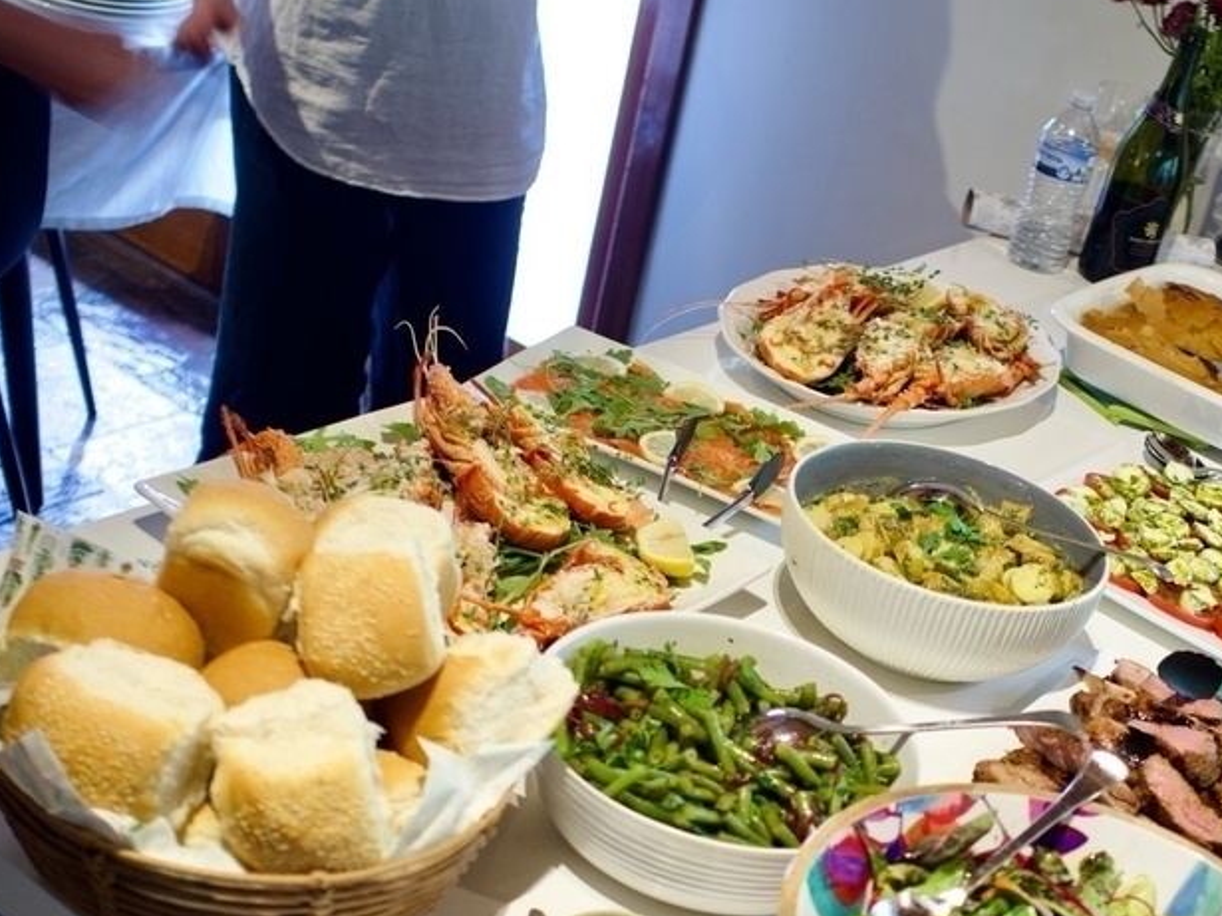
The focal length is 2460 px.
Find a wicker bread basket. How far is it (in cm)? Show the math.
Position in the image: (225, 895)
Opposite edges: (22, 847), (428, 911)
Span in pixels = sqrt((428 - 22)^2 + (911 - 847)^2) = 411 px
Physical span ≈ 21.8 cm
Distance = focal length * physical span / span in pixels = 2460 * 21.8 / 411 = 130.5 cm
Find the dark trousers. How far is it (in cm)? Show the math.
Position in the image: (348, 293)
Opposite edges: (221, 328), (515, 241)
Span in pixels = sqrt((515 - 221)^2 + (328 - 241)^2) = 307 px
Physical span ≈ 33.1 cm
Distance = focal length * physical span / span in pixels = 2460 * 33.1 / 307 = 265.2 cm
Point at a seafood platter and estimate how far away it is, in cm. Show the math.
Position in the image: (501, 505)
Opposite edges: (233, 428), (758, 577)
Span in pixels = sqrt((758 - 233)^2 + (577 - 428)^2) = 546 px
Physical span ≈ 38.9 cm
Distance = focal length * physical span / span in pixels = 2460 * 38.9 / 546 = 175.3 cm
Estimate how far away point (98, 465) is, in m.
3.476
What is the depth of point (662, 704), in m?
1.516
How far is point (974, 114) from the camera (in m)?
3.268
